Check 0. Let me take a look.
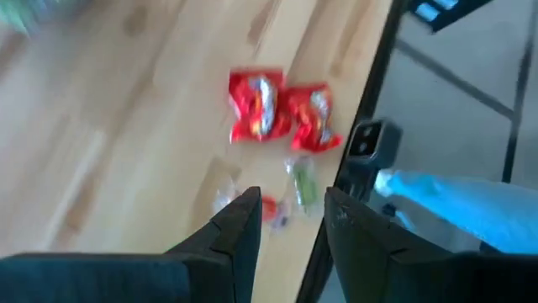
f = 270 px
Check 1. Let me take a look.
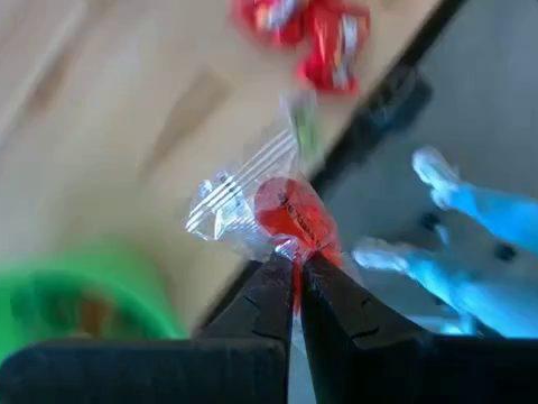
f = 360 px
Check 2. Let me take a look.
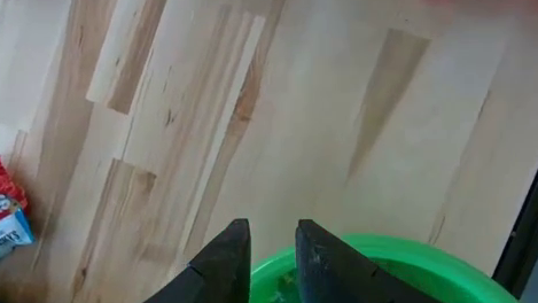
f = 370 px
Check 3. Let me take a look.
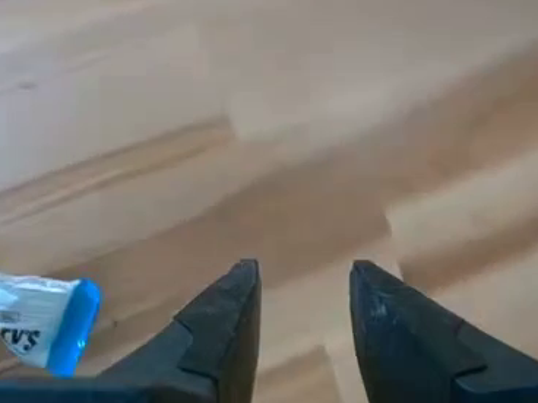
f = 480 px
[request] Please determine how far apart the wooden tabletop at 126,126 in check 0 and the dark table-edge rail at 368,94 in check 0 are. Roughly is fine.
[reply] roughly 268 mm
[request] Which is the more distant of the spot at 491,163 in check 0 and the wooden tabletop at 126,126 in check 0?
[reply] the spot at 491,163 in check 0
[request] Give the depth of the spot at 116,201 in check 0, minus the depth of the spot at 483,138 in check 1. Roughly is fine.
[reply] -1057 mm
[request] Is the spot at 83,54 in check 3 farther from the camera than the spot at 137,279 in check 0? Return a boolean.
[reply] true
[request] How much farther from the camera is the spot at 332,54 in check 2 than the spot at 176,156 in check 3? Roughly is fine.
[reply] 137 mm
